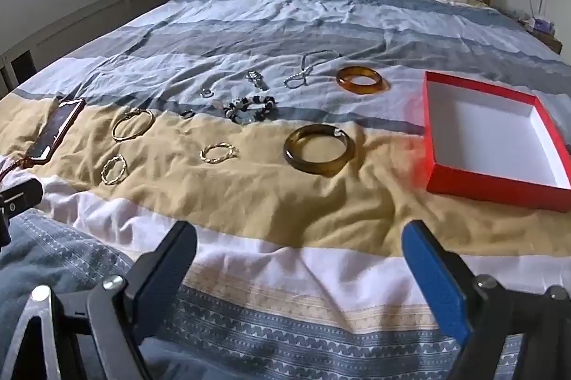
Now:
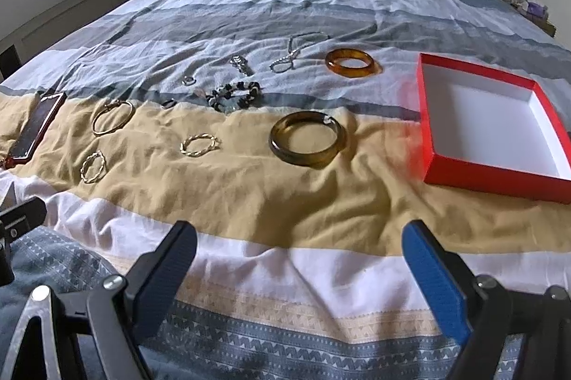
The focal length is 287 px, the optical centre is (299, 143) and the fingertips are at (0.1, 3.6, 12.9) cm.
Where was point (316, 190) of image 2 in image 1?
[326, 196]
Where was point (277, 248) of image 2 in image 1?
[289, 248]
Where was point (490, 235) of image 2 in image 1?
[487, 240]
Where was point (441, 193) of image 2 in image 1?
[442, 201]
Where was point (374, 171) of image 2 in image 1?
[380, 180]
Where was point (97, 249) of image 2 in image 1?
[116, 244]
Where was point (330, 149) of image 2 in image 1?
[339, 159]
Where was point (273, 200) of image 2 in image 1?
[287, 203]
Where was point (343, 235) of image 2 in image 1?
[350, 237]
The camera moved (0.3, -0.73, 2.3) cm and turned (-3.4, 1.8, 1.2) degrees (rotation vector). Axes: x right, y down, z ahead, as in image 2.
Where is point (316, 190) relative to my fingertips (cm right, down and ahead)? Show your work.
In image 1: (326, 196)
Lens distortion: small
Corrected for the turn = (326, 196) rotated by (3.4, -1.8, -1.2) degrees = (318, 178)
Parallax in y = 178 - 190 = -12 px
Pixels from centre = 178 - 143 = 35 px
Depth = (focal length * move down - pixels from centre * move ahead) / parallax = (287 * (-0.73) - 35 * 2.3) / (-12) = (-209.51 - 80.5) / (-12) = -290.01 / (-12) = 24.2 cm
Right of the camera = (x - centre x) * depth / focal length = (316 - 299) * 24.2 / 287 = 1.4 cm
Down from the camera = (y - centre y) * depth / focal length = (190 - 143) * 24.2 / 287 = 4.0 cm
From the fingertips = (right, down, depth) - fingertips = (1.4, 4.0, 24.2) - (0.1, 3.6, 12.9) = (1.3, 0.4, 11.3) cm
If I closed now, would that point be between the fingertips? no
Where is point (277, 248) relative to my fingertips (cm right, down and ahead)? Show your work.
In image 1: (289, 248)
Lens distortion: small
Corrected for the turn = (289, 248) rotated by (3.4, -1.8, -1.2) degrees = (282, 229)
Parallax in y = 229 - 248 = -19 px
Pixels from centre = 229 - 143 = 86 px
Depth = (focal length * move down - pixels from centre * move ahead) / parallax = (287 * (-0.73) - 86 * 2.3) / (-19) = (-209.51 - 197.8) / (-19) = -407.31 / (-19) = 21.4 cm
Right of the camera ≈ -1.8 cm
Down from the camera ≈ 8.3 cm
From the fingertips = (right, down, depth) - fingertips = (-1.8, 8.3, 21.4) - (0.1, 3.6, 12.9) = (-1.9, 4.7, 8.5) cm
If I closed now, would that point be between the fingertips? no
